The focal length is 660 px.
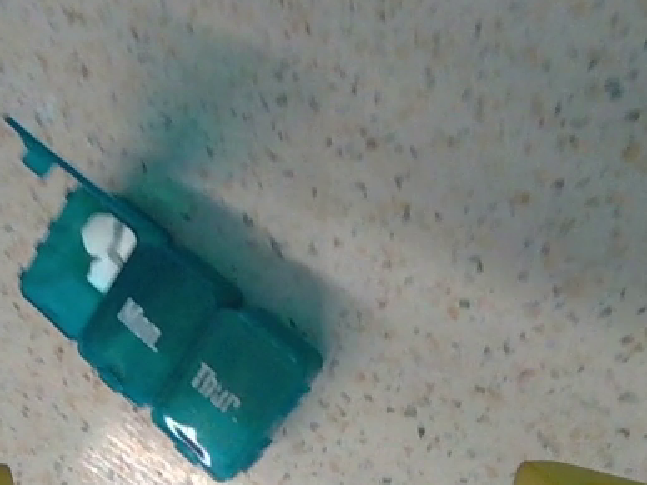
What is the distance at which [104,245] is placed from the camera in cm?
17.6

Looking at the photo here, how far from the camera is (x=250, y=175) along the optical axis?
0.616ft

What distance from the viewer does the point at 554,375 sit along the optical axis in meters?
0.17

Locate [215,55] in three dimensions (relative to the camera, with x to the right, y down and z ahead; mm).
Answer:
(-32, -55, 192)

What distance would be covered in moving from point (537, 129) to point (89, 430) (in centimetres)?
15.8

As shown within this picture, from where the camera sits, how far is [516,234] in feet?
0.55

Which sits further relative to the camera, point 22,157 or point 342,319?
point 22,157

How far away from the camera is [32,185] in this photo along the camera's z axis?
208 mm

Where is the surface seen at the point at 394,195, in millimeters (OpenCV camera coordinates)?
(18, -12, 177)

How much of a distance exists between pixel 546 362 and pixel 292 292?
0.07 metres

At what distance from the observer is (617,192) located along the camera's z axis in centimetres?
16.2

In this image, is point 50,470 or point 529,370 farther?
point 50,470

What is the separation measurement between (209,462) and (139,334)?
3.8 centimetres

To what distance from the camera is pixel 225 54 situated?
0.19 meters

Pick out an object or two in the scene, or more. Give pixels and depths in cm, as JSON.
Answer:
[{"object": "speckled table", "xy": [517, 97], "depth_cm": 16.9}]

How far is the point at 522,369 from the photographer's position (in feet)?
0.55

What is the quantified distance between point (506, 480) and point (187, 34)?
15.2cm

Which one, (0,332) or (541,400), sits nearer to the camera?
(541,400)
